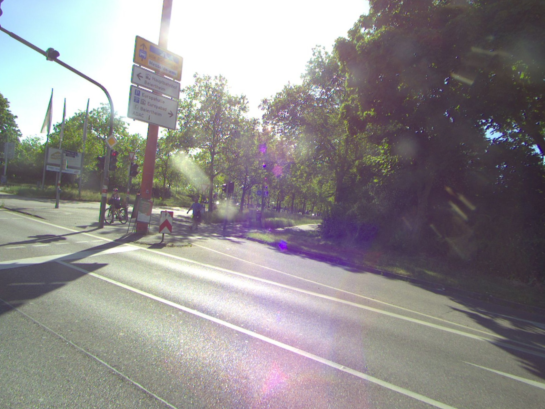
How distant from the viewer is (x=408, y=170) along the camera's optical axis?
13.0 metres

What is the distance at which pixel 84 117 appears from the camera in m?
39.2

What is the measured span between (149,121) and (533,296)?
13.6m

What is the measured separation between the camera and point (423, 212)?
1345 centimetres

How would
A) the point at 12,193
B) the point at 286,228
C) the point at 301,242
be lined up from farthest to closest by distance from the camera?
the point at 12,193 > the point at 286,228 > the point at 301,242

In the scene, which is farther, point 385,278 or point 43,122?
point 43,122

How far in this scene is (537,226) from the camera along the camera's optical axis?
11.9 meters

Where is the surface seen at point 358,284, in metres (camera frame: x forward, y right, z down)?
(8.99, 2.27, 2.04)

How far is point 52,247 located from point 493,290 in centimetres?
1178

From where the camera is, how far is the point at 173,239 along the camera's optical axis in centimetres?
1266

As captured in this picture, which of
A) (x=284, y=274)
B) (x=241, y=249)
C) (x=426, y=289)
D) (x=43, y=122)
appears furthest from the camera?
(x=43, y=122)

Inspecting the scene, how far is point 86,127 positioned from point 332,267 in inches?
1310

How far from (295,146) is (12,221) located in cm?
2173

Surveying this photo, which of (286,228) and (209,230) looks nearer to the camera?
(209,230)

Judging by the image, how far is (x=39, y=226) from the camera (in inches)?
477

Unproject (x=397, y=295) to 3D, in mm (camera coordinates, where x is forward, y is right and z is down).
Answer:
(8174, 2990, 2104)

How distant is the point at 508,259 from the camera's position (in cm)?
1123

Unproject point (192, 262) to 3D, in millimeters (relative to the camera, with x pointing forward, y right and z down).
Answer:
(8836, -2082, 1466)

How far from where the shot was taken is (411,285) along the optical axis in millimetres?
10174

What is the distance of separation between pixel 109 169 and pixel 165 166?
156ft

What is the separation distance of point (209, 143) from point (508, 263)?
29.0m

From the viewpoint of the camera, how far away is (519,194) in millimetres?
15136
